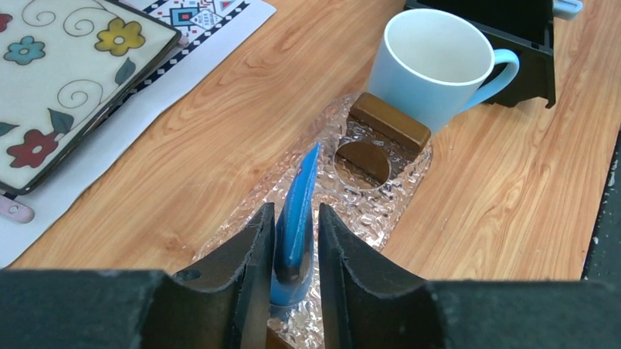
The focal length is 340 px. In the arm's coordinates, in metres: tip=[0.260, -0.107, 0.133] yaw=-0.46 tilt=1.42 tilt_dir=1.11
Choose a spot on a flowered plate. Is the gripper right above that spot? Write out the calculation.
Flowered plate: pixel (65, 49)
Where the gripper would land: (296, 211)
Gap right in the image ~ -0.228 m
Gap up in the image ~ 0.208 m
Image right, in the arm's axes = (cos(yaw), sin(yaw)) = (cos(-0.46), sin(-0.46)) = (0.896, -0.444)
Image up, in the arm's axes = (-sin(yaw), cos(yaw)) = (0.444, 0.896)
Move = gap right * image right + gap up * image up = -0.228 * (0.896, -0.444) + 0.208 * (0.444, 0.896) = (-0.112, 0.288) m
New position = tip + move = (0.260, -0.107) + (-0.112, 0.288) = (0.148, 0.181) m
Distance to move = sqrt((-0.112)**2 + 0.288**2) = 0.309 m
Lined up (within 0.02 m)? 0.309 >= 0.02, so no
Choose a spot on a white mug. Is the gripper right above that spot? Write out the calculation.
White mug: pixel (437, 57)
Where the gripper would land: (296, 211)
Gap right in the image ~ 0.120 m
Gap up in the image ~ 0.169 m
Image right, in the arm's axes = (cos(yaw), sin(yaw)) = (cos(-0.46), sin(-0.46)) = (0.896, -0.444)
Image up, in the arm's axes = (-sin(yaw), cos(yaw)) = (0.444, 0.896)
Move = gap right * image right + gap up * image up = 0.120 * (0.896, -0.444) + 0.169 * (0.444, 0.896) = (0.183, 0.098) m
New position = tip + move = (0.260, -0.107) + (0.183, 0.098) = (0.443, -0.009) m
Distance to move = sqrt(0.183**2 + 0.098**2) = 0.208 m
Lined up (within 0.02 m)? 0.208 >= 0.02, so no
